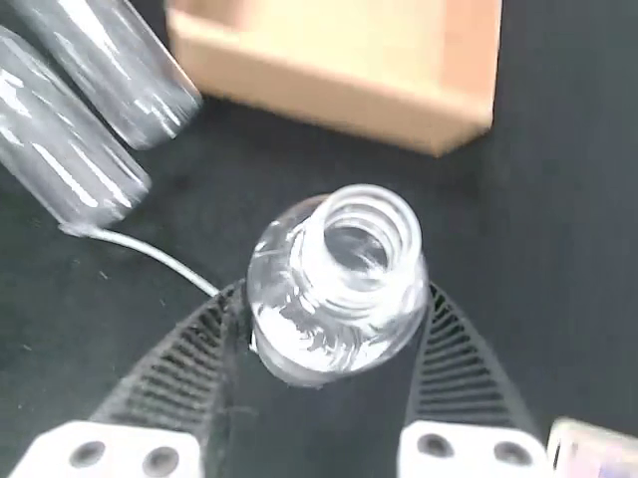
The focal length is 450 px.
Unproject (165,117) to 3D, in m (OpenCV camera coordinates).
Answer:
(-0.071, -0.057, 0.219)

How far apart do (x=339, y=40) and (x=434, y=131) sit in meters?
0.080

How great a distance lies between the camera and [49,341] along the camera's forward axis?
0.211 meters

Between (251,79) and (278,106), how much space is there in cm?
2.7

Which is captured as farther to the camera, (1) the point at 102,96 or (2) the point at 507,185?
(2) the point at 507,185

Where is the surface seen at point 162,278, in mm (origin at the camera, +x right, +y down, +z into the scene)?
(-75, 22, 227)

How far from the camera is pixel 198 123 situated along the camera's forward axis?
0.791ft

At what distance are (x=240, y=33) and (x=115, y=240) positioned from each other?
0.433 ft

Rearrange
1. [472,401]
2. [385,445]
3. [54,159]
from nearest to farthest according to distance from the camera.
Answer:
[472,401] < [54,159] < [385,445]

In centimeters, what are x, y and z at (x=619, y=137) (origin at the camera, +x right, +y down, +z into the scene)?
(20.8, -6.6, 30.9)

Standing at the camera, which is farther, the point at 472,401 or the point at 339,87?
the point at 339,87

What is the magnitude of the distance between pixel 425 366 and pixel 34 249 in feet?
0.639

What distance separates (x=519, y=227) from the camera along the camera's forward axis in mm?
283

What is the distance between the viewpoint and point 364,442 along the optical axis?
0.242 m

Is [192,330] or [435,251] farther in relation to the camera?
[435,251]

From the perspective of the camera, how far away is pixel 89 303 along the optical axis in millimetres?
217

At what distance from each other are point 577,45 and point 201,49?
0.260 meters

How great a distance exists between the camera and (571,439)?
10.79 inches

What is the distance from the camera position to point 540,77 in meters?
0.300

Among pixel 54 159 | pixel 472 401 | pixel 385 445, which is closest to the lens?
pixel 472 401

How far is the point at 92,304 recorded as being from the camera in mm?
218

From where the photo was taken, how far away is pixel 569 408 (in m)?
0.277

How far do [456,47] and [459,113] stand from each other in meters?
0.063
